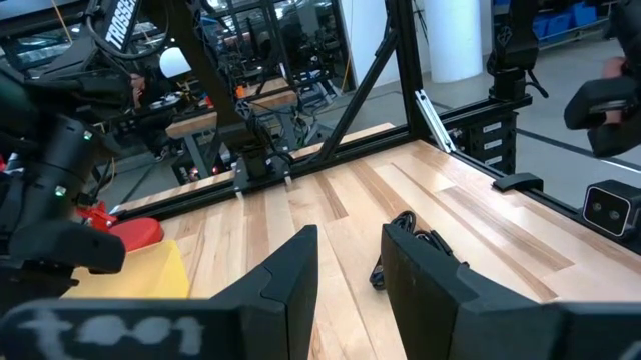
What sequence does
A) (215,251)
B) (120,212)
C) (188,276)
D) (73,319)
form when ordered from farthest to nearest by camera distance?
(120,212), (215,251), (188,276), (73,319)

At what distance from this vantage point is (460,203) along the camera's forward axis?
1.564 ft

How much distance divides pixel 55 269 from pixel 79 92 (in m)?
0.159

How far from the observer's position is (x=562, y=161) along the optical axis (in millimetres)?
2148

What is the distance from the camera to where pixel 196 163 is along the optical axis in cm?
201.2

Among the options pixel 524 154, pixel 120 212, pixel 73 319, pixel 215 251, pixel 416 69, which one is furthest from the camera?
pixel 524 154

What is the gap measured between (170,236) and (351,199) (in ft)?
1.142

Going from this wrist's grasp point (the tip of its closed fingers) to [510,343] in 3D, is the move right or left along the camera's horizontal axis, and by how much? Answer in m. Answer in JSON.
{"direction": "right", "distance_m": 0.017}

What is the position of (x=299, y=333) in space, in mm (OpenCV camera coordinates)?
(-5, 32, 68)

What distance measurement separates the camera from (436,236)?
0.386 metres

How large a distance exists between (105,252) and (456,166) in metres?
0.535

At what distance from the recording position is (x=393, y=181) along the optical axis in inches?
23.19

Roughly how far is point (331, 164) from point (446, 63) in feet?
12.891

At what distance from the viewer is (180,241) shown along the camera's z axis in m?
0.581

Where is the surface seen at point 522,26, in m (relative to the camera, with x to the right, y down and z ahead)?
(0.407, -0.320, 0.653)

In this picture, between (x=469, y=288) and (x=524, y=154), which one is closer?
(x=469, y=288)

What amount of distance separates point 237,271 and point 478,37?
14.448 feet

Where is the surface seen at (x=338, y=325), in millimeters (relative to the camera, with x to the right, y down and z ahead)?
(16, 147, 333)

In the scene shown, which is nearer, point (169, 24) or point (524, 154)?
point (169, 24)

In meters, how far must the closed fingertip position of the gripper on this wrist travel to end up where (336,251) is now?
0.345

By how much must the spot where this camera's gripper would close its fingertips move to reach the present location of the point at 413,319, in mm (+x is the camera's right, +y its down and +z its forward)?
(12, 14, -30)

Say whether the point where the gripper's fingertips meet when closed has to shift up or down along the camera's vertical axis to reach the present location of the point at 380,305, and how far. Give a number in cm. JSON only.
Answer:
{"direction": "down", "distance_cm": 11.1}

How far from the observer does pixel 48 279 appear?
0.765 feet

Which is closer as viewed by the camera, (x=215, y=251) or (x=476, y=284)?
(x=476, y=284)

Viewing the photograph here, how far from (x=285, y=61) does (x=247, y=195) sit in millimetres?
1658

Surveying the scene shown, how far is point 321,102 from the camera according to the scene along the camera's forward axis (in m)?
2.564

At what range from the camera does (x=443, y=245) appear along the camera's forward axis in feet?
1.213
